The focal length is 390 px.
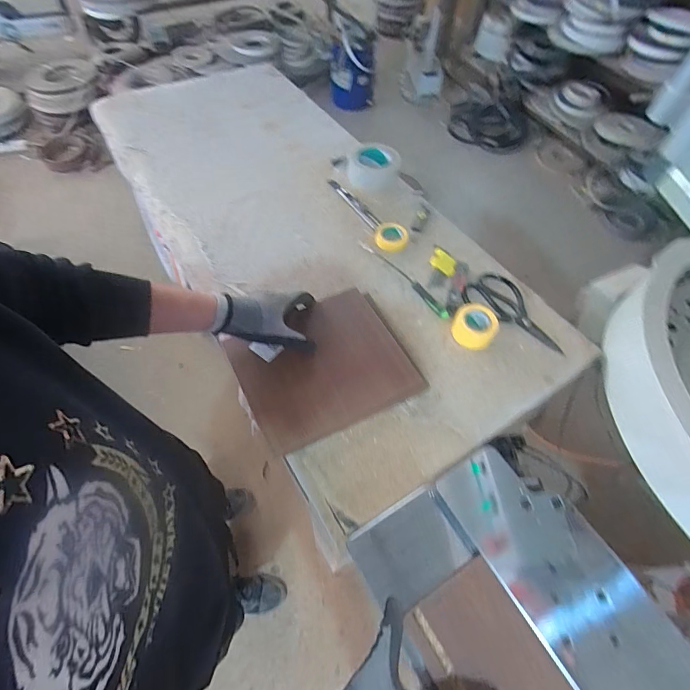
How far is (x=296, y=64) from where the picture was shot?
237.3 cm

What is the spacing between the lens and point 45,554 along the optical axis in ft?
0.695

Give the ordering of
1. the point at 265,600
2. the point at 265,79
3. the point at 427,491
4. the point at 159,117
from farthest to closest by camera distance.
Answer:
the point at 265,600 → the point at 265,79 → the point at 159,117 → the point at 427,491

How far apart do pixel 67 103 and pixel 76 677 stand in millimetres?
2701

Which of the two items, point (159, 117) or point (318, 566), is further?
point (318, 566)

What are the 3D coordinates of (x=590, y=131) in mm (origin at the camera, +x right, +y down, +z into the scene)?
(1404, -1220, 2237)

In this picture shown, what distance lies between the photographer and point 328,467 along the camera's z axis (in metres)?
0.540

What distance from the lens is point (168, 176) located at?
87.2cm

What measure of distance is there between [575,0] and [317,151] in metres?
1.946

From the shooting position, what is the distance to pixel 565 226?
2128mm

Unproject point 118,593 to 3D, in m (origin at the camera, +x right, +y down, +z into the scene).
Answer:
(-0.154, 0.169, 0.267)

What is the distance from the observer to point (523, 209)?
216.5cm

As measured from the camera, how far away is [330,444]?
1.812ft

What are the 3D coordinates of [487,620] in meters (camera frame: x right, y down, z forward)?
(0.159, 0.306, 0.435)

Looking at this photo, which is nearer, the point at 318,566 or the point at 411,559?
the point at 411,559

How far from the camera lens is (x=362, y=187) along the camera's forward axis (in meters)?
0.871

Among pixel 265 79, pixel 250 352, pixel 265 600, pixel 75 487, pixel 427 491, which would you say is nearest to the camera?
pixel 75 487

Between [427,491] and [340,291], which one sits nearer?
[427,491]

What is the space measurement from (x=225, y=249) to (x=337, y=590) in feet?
3.661

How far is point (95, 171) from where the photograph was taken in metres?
2.213

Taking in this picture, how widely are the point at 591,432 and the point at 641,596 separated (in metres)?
0.906

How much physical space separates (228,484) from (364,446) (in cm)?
105.3

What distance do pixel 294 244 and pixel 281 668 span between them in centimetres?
121.4
